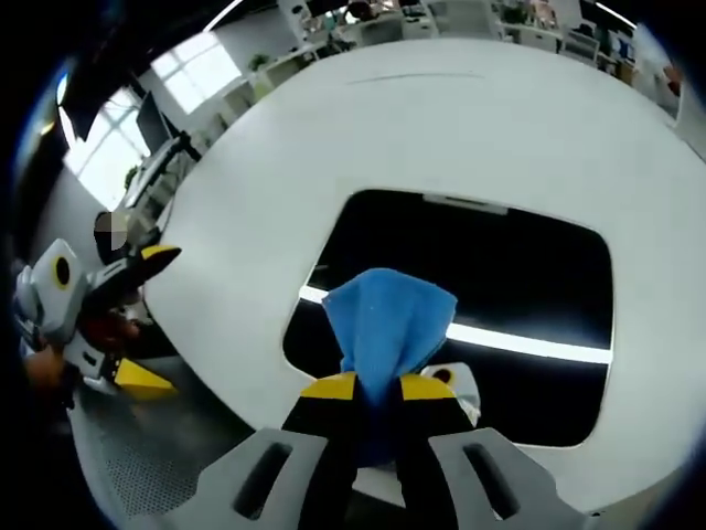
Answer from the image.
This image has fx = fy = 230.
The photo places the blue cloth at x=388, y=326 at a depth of 11 centimeters.
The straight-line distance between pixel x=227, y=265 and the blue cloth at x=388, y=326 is 21 centimeters.
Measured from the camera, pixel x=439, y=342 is 11 centimeters away.
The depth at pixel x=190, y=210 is 36 centimeters.
